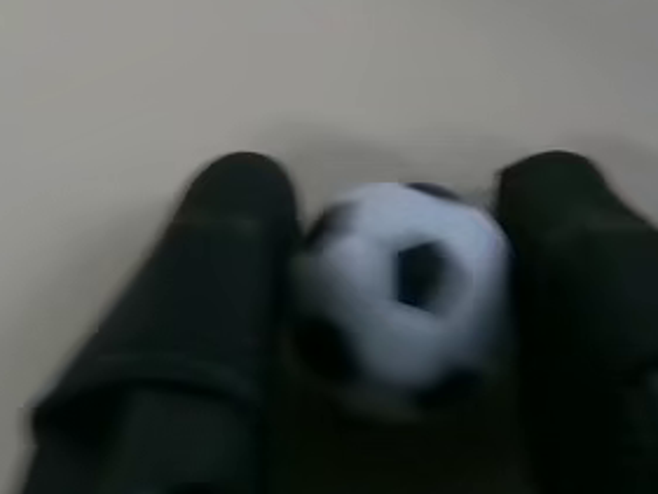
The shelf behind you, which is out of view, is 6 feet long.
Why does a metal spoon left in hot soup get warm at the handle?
Metal conducts heat well, so heat travels from the soup up through the spoon to the handle.

Guess how far the spot at pixel (x=420, y=394) is from the lens.
Maybe 83 millimetres.

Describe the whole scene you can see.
A black and white soccer ball sits between my two dark gripper fingers. Behind it is a plain, pale greyish surface. The image is dim and blurred.

For this image, determine the depth of the soccer ball @ (x=399, y=293).
Looks like 83 millimetres.

Now determine: the spot at pixel (x=497, y=172) or the spot at pixel (x=352, y=319), which is farther from the camera?
The spot at pixel (x=497, y=172) is the more distant one.

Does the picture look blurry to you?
Yes, it looks blurry.

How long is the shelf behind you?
The shelf behind me is 6 feet long.

How far into the scene is the spot at pixel (x=312, y=324), counting from the camera?
84 millimetres or so.

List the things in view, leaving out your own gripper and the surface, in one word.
Ball

